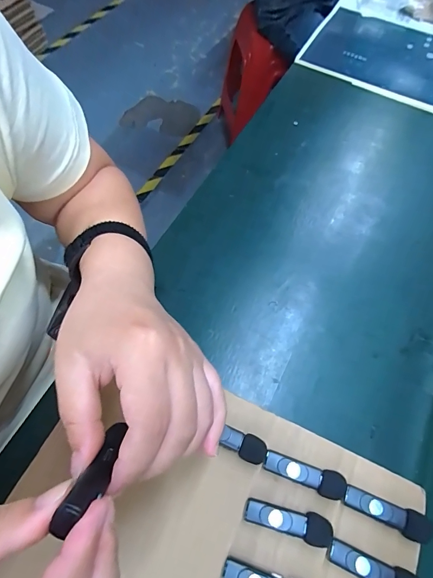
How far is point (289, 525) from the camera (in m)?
0.24
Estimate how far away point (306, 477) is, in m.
0.25
